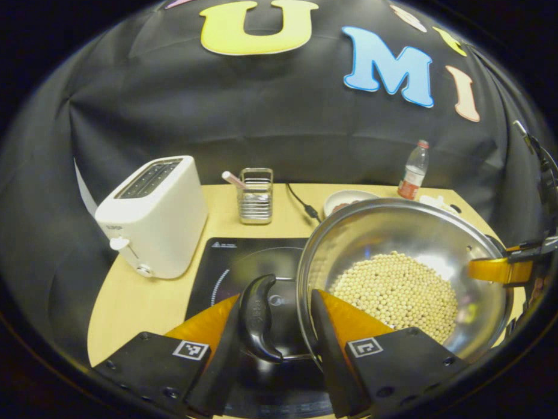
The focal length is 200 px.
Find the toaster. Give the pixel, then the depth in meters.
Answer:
[153, 215], 0.217 meters

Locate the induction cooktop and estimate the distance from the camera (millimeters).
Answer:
(239,259), 292 millimeters

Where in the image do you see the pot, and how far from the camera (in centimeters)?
(402, 280), 19.7 centimeters

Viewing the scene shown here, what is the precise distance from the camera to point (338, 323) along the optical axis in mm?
92

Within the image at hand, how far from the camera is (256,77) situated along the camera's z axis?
0.377m

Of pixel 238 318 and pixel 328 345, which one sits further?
pixel 238 318

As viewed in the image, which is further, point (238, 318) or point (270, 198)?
point (270, 198)

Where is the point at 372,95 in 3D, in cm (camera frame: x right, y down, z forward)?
(27.7, -38.0, 42.0)

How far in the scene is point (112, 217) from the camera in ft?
0.613

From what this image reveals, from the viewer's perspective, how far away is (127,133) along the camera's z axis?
0.399 metres

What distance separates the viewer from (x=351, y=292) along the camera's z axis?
0.192 meters

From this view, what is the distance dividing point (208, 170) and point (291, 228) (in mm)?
326

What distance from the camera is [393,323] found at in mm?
149

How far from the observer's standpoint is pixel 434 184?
610 mm

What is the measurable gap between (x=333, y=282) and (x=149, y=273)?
0.944 ft

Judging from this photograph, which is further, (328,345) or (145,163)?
(145,163)

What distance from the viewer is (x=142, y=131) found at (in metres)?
0.412

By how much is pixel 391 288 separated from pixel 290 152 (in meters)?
0.473

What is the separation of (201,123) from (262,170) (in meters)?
0.230

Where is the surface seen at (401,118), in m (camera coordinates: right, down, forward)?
(0.398, -0.333, 0.459)
